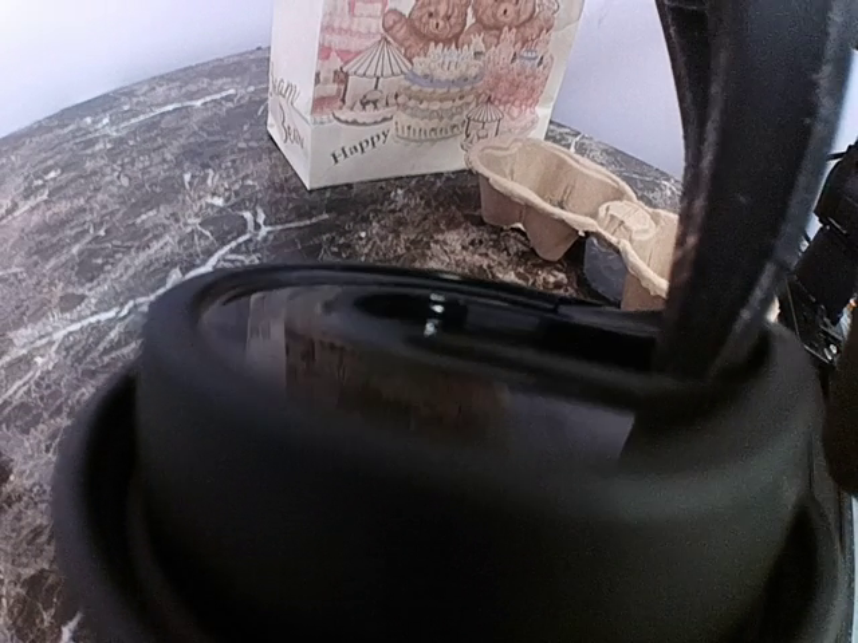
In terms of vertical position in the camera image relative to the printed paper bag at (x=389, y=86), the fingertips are further down.
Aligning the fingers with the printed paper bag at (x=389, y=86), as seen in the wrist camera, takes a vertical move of 117 mm up.
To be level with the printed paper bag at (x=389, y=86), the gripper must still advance 239 mm.
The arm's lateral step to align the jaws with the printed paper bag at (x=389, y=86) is 21 mm left.
